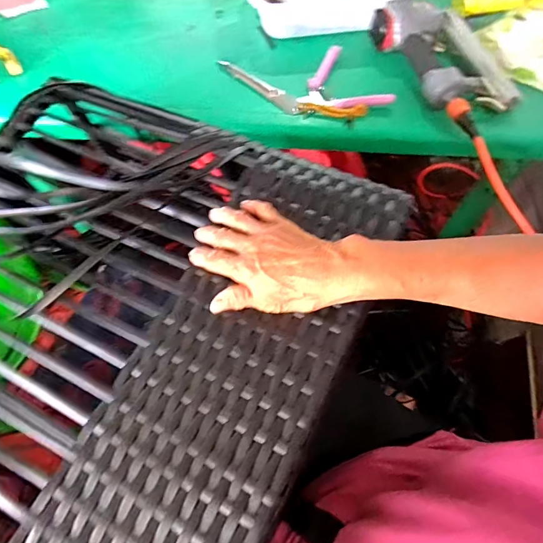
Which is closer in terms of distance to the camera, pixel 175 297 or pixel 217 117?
pixel 175 297

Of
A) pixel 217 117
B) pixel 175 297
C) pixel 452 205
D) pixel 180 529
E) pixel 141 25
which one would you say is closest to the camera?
pixel 180 529

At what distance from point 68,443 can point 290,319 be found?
0.704ft

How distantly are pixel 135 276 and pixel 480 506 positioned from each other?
333mm

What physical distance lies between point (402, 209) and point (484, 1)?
532 mm

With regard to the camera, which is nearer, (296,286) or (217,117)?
(296,286)

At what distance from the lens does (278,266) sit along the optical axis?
0.30 meters

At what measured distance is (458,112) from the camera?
1.738ft

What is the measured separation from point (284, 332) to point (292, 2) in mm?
606

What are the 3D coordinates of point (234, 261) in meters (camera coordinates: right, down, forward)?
(-0.032, -0.008, 0.316)

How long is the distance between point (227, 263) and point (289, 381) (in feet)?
0.37

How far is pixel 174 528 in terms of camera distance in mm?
270

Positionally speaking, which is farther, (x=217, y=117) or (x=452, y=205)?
(x=452, y=205)

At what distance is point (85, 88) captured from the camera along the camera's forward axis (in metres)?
0.48

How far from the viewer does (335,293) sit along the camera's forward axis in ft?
0.95

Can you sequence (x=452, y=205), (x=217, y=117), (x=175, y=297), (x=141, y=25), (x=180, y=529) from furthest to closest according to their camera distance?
(x=452, y=205), (x=141, y=25), (x=217, y=117), (x=175, y=297), (x=180, y=529)

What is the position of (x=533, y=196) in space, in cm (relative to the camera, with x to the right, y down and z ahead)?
(51.6, -14.7, 70.1)

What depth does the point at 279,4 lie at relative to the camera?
642mm

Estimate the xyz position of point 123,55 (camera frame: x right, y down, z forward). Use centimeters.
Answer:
(-25.7, -37.7, 65.1)

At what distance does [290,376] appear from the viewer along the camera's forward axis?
30.5cm

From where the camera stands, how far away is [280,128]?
58.4cm

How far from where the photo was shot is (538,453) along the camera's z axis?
0.22m

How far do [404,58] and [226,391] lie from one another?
1.903ft
